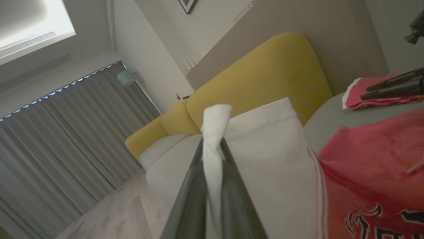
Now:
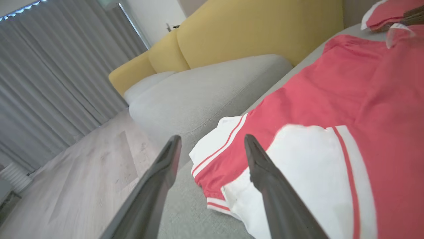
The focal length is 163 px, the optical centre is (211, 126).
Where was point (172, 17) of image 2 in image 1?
[181, 89]
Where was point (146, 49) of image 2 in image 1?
[158, 114]
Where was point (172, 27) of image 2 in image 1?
[182, 97]
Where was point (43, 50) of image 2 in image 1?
[68, 124]
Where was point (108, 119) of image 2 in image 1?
[122, 182]
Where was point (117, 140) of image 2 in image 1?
[132, 206]
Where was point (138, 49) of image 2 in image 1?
[151, 114]
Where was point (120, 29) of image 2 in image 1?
[136, 99]
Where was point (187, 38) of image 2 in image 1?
[195, 108]
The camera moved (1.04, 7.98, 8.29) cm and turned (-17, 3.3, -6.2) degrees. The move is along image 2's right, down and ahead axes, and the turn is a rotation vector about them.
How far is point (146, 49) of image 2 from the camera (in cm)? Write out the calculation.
Match in image 1: (158, 114)
Lens distortion: small
Without the rotation = (158, 114) rotated by (17, -3.3, 6.2) degrees = (147, 55)
Disparity in y = 55 - 49 = 6 px, too small to triangulate
Depth: about 313.4 cm
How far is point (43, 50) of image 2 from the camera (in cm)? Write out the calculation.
Match in image 1: (68, 124)
Lens distortion: too large to triangulate
Depth: about 237.7 cm
